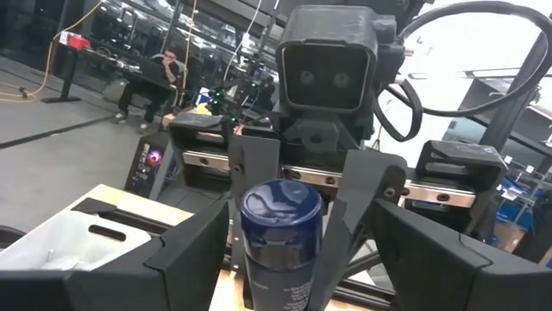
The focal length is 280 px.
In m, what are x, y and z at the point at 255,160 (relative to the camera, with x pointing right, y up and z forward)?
(-0.012, -0.001, 0.150)

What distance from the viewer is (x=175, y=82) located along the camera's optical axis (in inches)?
146.51

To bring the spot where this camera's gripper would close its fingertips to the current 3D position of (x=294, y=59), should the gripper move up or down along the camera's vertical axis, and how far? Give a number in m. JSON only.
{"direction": "up", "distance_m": 0.068}

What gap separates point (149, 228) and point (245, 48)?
150.43 inches

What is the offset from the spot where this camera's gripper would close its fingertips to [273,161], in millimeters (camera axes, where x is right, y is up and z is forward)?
(-12, 17, 38)

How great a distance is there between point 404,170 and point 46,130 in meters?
3.656

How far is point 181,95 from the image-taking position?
3.869m

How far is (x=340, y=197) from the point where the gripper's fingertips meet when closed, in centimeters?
2.9

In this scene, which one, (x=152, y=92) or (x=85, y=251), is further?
(x=152, y=92)

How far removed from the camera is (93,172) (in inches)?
96.16

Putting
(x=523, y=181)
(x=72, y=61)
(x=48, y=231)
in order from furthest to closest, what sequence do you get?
(x=523, y=181) → (x=72, y=61) → (x=48, y=231)

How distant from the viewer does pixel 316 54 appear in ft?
0.443

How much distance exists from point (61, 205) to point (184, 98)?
232.7cm

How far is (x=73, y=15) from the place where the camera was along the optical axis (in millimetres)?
3783

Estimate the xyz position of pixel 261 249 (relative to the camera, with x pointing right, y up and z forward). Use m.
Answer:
(-0.005, -0.030, 0.092)

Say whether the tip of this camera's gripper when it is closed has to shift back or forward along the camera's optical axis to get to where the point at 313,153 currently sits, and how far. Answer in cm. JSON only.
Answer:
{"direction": "forward", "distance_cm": 5.8}

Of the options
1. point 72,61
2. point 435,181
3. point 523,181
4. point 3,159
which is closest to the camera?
point 435,181

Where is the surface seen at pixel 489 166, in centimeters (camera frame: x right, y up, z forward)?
(10.6, -0.4, 13.8)

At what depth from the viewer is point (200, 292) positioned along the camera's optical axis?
0.253ft

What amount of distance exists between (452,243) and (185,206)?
7.402 ft

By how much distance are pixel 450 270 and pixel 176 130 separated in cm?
16.2

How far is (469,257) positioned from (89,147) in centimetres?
348.0

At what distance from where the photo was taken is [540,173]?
4556 mm

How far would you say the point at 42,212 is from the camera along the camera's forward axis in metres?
1.744

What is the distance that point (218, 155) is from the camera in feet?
0.592

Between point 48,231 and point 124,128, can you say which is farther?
point 124,128

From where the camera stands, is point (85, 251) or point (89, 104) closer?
point (85, 251)
